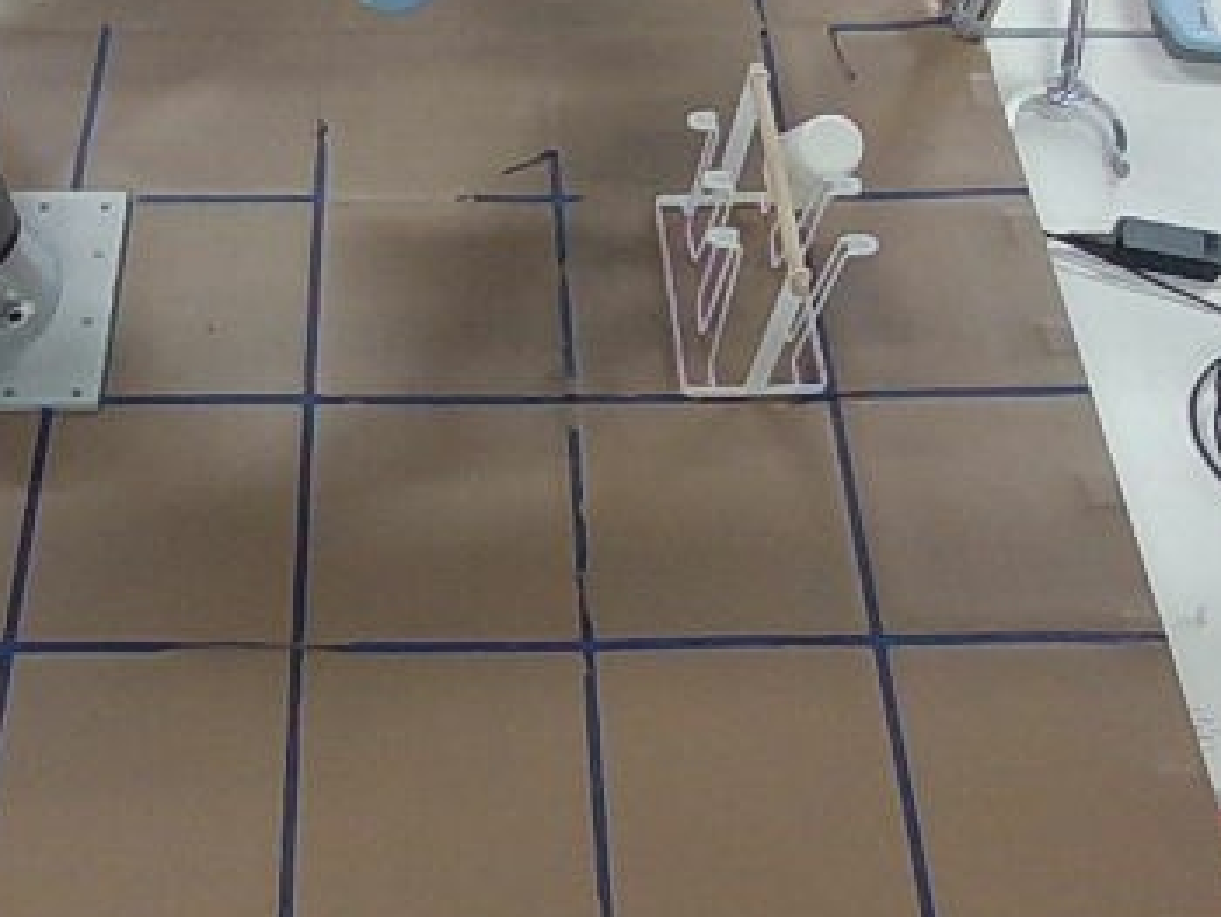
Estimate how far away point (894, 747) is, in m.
1.014
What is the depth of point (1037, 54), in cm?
149.5
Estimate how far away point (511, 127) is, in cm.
134.7
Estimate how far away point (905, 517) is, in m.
1.114
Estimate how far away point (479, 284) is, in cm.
124.4
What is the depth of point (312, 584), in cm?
108.9
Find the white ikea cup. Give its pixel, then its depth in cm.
(821, 155), 112.6 cm
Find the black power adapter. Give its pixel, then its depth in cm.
(1198, 252), 132.7 cm
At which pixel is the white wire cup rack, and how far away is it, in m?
(734, 336), 1.196 m
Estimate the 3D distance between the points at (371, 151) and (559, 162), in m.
0.195
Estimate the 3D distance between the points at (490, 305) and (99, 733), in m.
0.527
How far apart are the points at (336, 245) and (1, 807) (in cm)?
60.0
